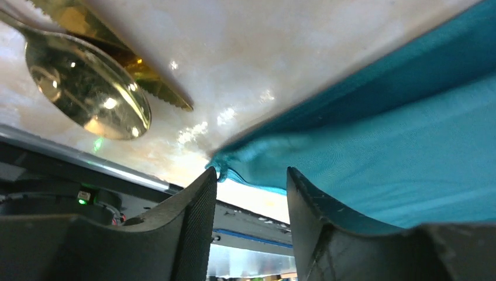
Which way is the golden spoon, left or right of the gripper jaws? left
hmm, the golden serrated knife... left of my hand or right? left
